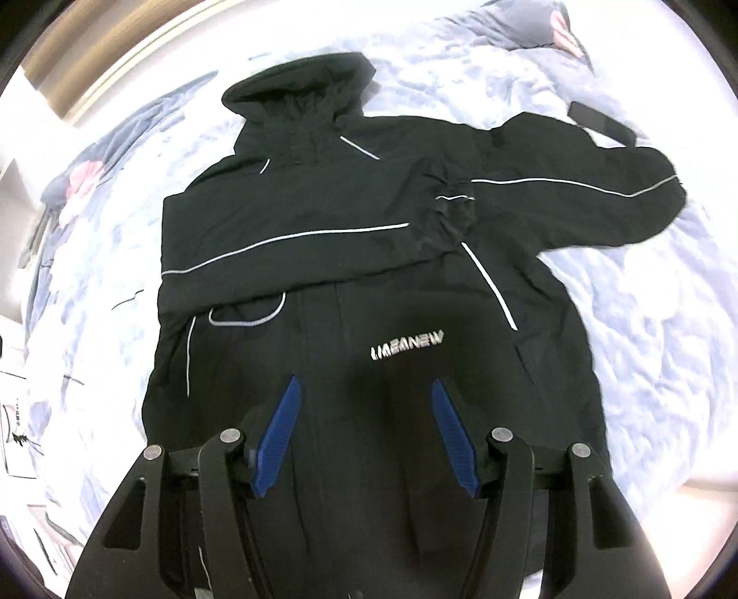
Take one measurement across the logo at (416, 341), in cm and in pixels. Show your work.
Physical span ≈ 7.5 cm
Edge pixels: (371, 353), (443, 334)
Apparent span = √((443 - 371)² + (353 - 334)²) = 74 px
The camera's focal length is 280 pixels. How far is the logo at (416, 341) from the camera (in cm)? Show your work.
Distance from the camera = focal length · physical span / apparent span = 280 · 7.5 / 74 = 28.4 cm
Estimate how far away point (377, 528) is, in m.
0.210
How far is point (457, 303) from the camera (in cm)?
28.2
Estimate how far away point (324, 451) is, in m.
0.250
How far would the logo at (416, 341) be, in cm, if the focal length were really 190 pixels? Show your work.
Distance from the camera = focal length · physical span / apparent span = 190 · 7.5 / 74 = 19.3 cm
